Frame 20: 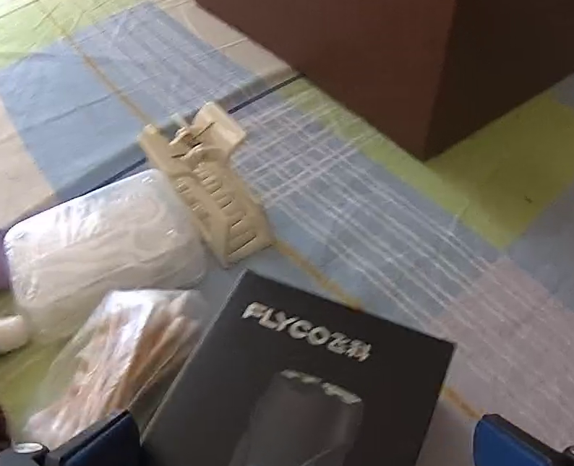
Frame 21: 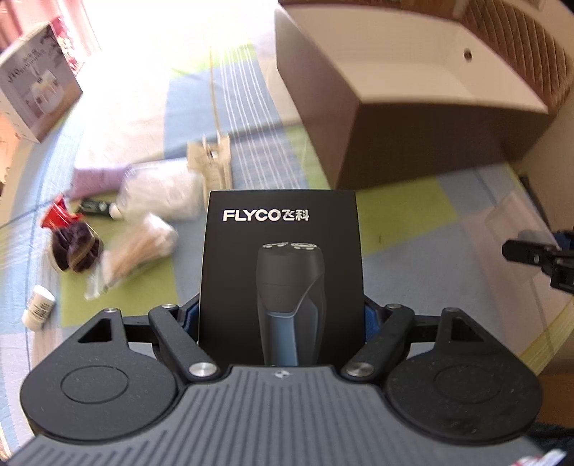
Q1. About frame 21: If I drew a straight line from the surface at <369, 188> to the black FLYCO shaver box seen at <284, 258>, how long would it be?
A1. 18.1 cm.

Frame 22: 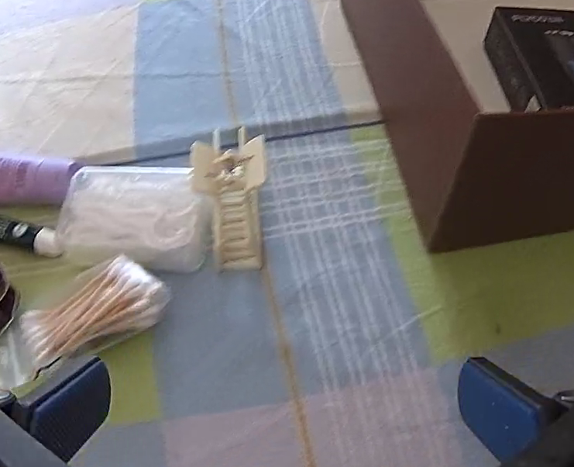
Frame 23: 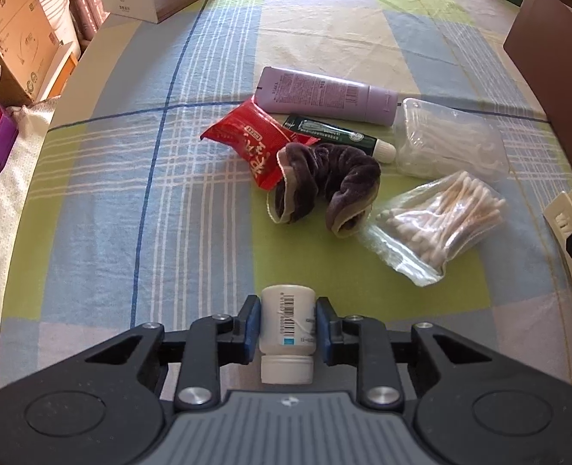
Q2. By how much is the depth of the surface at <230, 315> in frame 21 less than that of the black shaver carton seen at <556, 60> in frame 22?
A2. 25.3 cm.

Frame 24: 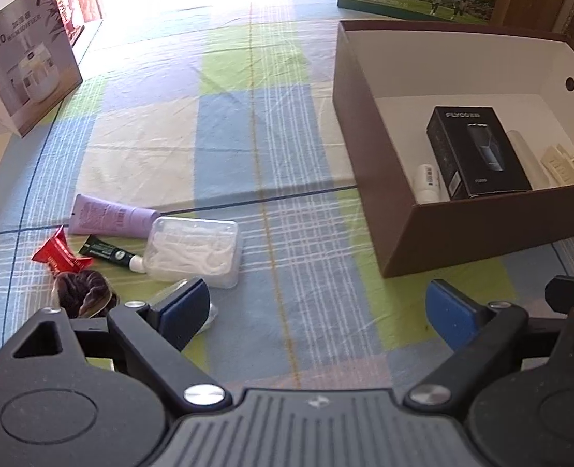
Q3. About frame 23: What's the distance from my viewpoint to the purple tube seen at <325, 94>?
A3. 22.3 cm.

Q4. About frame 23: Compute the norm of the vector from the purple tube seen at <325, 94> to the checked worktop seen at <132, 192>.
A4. 15.7 cm.

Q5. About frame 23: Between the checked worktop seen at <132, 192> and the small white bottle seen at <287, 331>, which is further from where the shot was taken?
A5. The checked worktop.

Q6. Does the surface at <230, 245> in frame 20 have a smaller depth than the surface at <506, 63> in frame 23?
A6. Yes.

